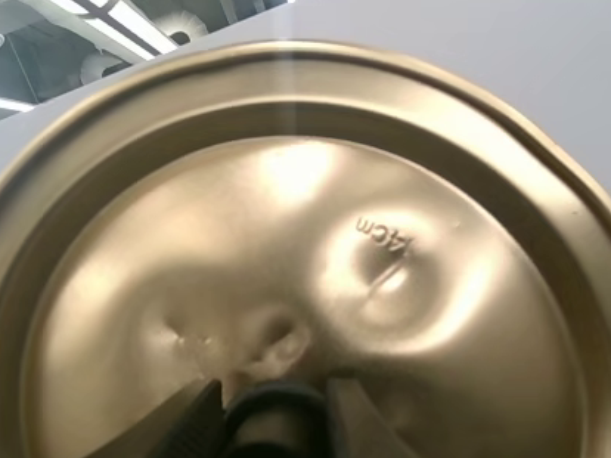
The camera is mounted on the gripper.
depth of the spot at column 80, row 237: 15.9 cm
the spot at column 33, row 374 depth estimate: 15.9 cm
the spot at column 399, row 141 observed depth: 15.1 cm
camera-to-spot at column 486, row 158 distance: 14.6 cm
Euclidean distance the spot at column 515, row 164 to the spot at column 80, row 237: 11.7 cm
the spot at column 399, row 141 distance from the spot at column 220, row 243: 5.4 cm
